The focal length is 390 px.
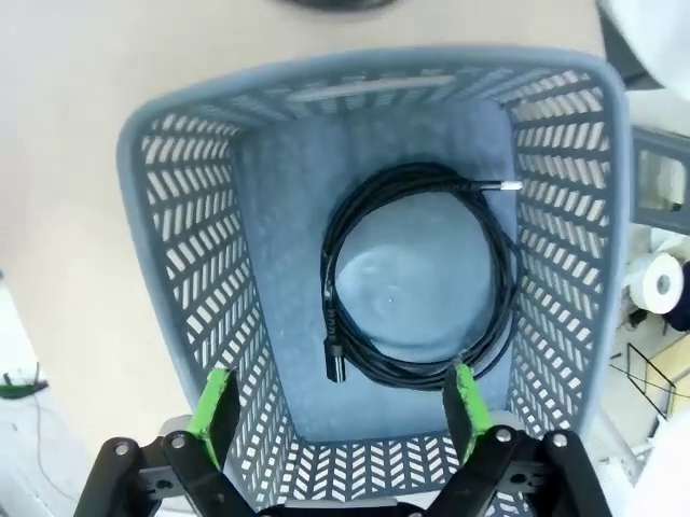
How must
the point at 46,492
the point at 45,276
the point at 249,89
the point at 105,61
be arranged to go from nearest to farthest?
the point at 249,89
the point at 105,61
the point at 45,276
the point at 46,492

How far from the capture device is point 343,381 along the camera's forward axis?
0.323m

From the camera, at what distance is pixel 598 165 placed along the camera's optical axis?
0.156m

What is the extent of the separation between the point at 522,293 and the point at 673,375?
5.105 feet

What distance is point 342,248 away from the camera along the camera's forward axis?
11.15 inches

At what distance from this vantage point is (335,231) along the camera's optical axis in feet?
0.881

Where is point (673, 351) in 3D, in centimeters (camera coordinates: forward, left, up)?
(115.2, -133.2, -34.3)

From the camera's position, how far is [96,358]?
33.5 cm

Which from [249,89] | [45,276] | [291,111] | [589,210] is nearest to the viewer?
[249,89]

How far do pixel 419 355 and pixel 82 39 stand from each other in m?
0.394

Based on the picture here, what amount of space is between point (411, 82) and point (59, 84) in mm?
296

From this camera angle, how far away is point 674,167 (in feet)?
3.148

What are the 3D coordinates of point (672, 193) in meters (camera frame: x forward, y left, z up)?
(0.995, -1.137, 0.257)

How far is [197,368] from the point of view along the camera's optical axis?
0.617ft

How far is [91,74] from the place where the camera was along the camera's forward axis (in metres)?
0.243

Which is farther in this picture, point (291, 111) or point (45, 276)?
point (45, 276)

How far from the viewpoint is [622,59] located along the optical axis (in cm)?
22.3

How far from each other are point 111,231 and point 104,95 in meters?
0.115

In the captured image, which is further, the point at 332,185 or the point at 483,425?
the point at 332,185

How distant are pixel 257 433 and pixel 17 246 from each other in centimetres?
30.8

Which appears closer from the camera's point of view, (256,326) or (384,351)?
(256,326)

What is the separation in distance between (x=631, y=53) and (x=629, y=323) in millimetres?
1426

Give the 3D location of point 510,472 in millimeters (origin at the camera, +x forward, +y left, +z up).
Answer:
(86, -43, -54)
